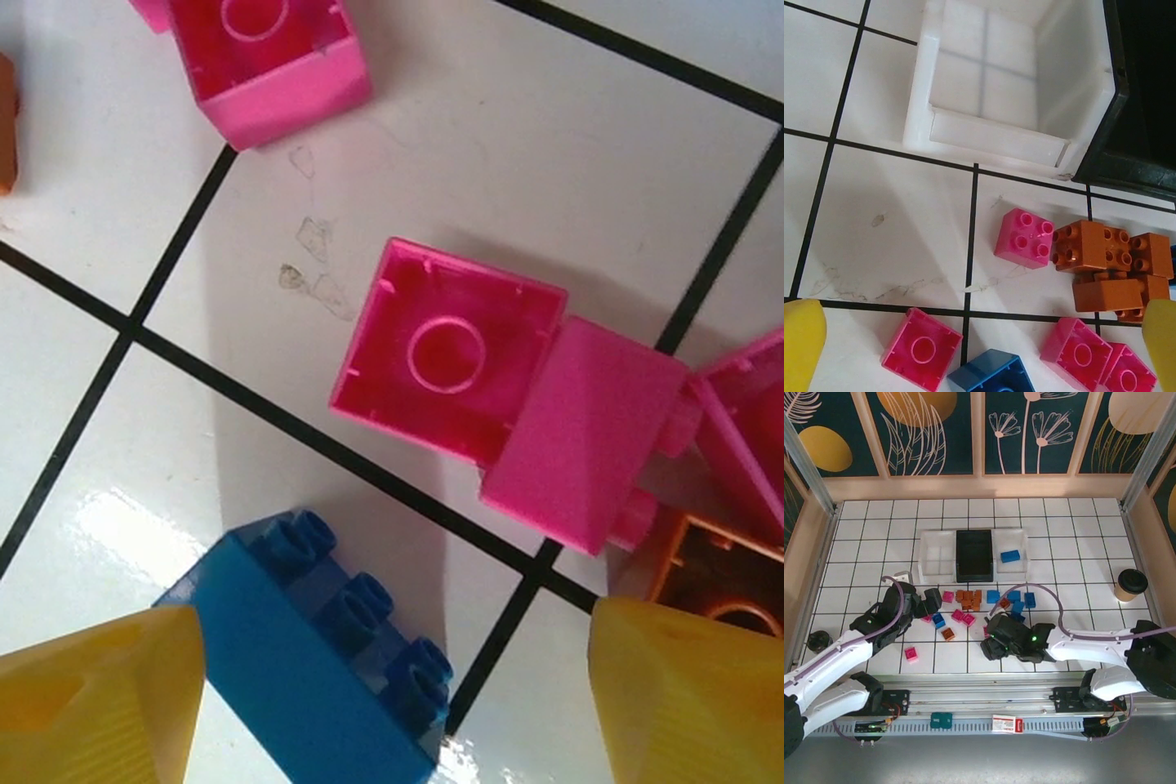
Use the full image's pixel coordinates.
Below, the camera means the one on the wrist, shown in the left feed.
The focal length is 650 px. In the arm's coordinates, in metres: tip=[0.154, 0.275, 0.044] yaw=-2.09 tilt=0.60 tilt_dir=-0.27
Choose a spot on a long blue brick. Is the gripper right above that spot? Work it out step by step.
Long blue brick: pixel (330, 645)
Going straight down, the gripper lands at: (420, 593)
Offset right in the image ≈ -0.011 m
Offset up in the image ≈ -0.003 m
Image right, in the arm's axes = (cos(yaw), sin(yaw)) = (cos(-2.09), sin(-2.09)) = (-0.496, -0.868)
Image up, in the arm's axes = (-sin(yaw), cos(yaw)) = (0.868, -0.496)
Move = offset right · image right + offset up · image up = -0.011 · (-0.496, -0.868) + (-0.003) · (0.868, -0.496) = (0.003, 0.011) m
Goal = tip + move = (0.154, 0.275) + (0.003, 0.011) = (0.157, 0.286) m
Length of the move = √(0.003² + 0.011²) = 0.011 m
Lined up (within 0.02 m)? 0.011 < 0.02, so yes
